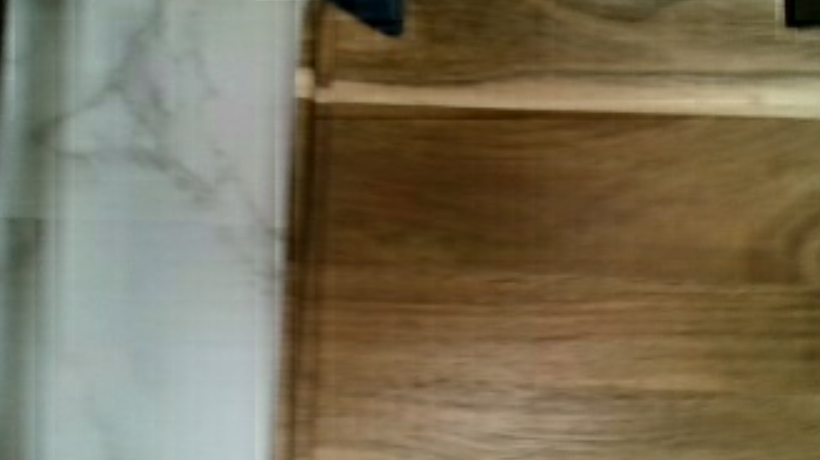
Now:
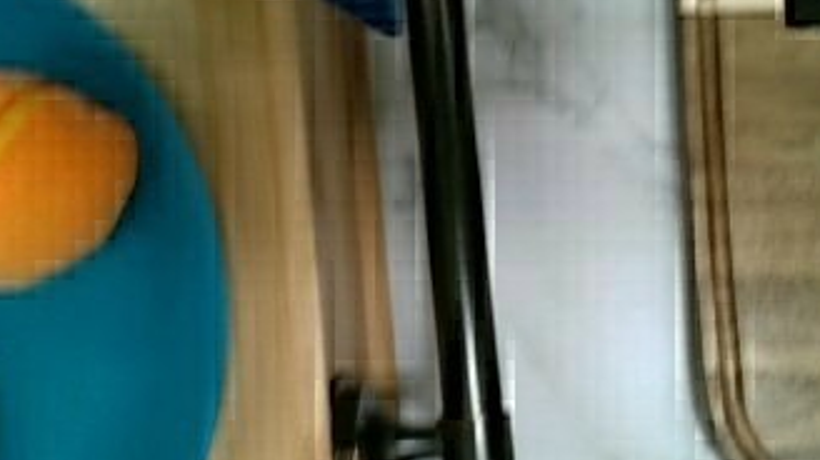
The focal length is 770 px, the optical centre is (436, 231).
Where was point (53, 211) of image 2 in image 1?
out of view
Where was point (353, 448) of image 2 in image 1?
out of view
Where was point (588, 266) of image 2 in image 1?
[184, 352]
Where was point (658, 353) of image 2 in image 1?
[242, 451]
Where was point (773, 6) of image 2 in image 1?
[388, 104]
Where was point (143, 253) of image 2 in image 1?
out of view
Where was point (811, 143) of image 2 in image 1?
[408, 241]
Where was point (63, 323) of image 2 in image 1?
out of view
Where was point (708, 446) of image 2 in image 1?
out of view
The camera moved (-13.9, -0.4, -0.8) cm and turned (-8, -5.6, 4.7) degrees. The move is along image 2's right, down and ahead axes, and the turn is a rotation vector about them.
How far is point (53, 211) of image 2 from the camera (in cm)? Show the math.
In image 1: out of view, so can't triangulate
Estimated depth ≈ 18.9 cm
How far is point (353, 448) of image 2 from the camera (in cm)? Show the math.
In image 1: out of view, so can't triangulate
Estimated depth ≈ 24.6 cm
